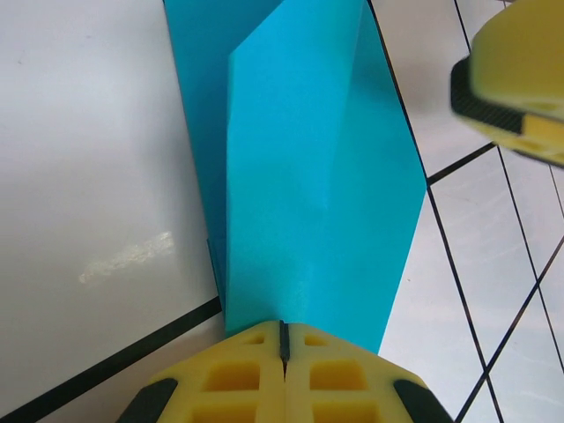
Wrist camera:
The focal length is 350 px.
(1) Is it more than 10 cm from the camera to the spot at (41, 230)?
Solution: no
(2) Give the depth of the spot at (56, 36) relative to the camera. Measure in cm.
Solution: The spot at (56, 36) sits about 7.6 cm away.
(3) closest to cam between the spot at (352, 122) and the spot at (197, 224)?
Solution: I'd say the spot at (197, 224).
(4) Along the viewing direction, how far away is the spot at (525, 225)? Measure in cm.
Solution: Its depth is about 23.6 cm.
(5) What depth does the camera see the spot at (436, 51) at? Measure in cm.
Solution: Somewhere near 19.0 cm.
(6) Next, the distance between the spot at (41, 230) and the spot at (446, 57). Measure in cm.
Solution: They're about 21.1 cm apart.
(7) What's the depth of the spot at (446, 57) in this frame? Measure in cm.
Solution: 19.6 cm, roughly.
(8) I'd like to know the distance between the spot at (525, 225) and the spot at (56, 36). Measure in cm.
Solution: That's roughly 27.4 cm.
